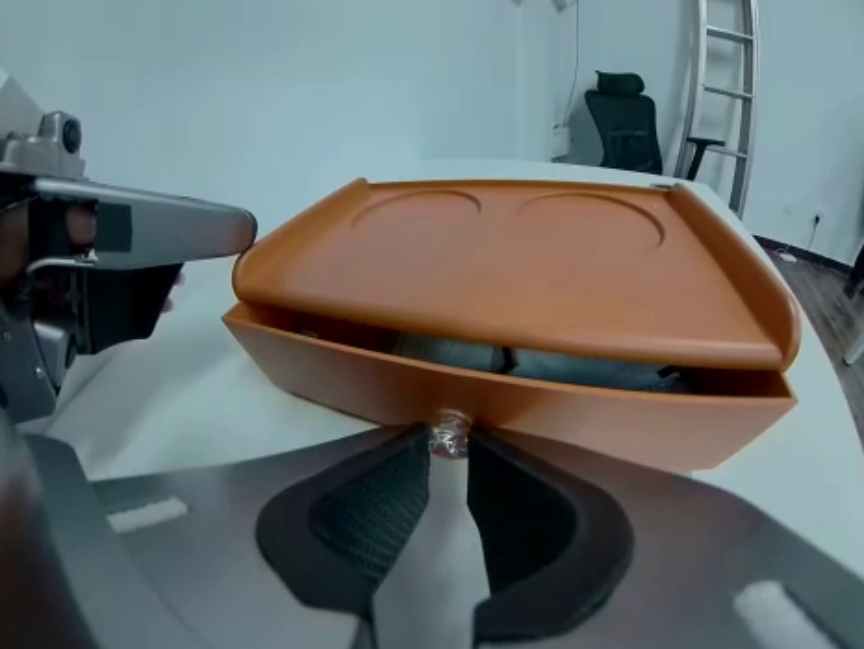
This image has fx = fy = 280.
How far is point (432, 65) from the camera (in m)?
0.59
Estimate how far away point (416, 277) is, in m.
0.12
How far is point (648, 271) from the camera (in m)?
0.10
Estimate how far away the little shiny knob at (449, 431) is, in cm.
9.5
